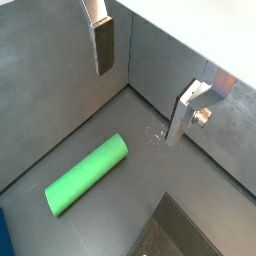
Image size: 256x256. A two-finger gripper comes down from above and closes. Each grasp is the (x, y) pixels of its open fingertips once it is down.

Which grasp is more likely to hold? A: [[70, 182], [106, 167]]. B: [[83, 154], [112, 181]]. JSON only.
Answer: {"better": "B", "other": "too_narrow"}

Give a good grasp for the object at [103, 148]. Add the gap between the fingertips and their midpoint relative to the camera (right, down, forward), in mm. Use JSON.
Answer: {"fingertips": [[81, 156], [97, 195]], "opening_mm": 70, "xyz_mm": [-68, 65, 293]}

